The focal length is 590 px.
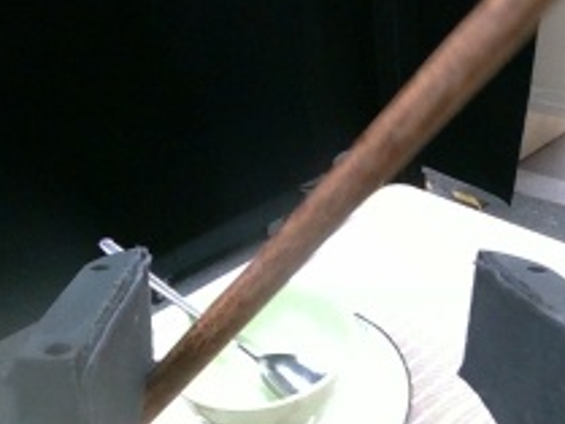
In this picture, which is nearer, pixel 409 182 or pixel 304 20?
pixel 304 20

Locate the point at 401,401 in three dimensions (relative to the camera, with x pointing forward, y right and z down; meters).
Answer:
(0.362, 0.074, 0.118)

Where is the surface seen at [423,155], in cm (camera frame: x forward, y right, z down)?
(171.7, 40.0, -16.0)

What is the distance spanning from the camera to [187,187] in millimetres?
1527

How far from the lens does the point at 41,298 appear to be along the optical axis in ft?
4.45

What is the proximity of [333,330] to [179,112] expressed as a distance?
3.735ft

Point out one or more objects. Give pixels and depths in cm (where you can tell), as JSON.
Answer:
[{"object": "chopstick", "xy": [390, 136]}, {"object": "spoon", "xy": [282, 368], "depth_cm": 38.5}]

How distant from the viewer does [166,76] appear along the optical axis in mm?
1382

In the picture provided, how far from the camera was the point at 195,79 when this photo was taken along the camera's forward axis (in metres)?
1.44

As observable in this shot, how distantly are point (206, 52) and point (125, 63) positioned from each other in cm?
21.5

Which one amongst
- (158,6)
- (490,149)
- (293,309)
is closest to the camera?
(293,309)

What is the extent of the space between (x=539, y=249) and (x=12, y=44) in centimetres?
103.1

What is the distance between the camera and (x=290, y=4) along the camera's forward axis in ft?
5.06

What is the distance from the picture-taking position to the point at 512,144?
57.26 inches

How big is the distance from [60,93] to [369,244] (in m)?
0.91

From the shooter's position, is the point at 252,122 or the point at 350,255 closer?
the point at 350,255

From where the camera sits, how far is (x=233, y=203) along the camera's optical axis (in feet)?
5.43

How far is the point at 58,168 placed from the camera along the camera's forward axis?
1279 mm
